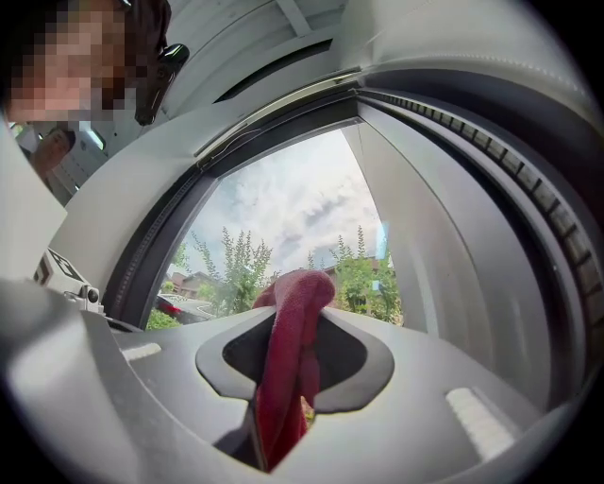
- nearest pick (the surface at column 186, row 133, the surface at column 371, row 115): The surface at column 371, row 115
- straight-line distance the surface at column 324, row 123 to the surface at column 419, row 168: 394 mm
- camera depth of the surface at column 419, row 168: 141 mm
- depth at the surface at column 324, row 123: 393 mm
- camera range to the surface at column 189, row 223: 462 mm
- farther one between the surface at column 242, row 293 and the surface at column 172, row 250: The surface at column 242, row 293
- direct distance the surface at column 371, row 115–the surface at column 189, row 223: 665 mm
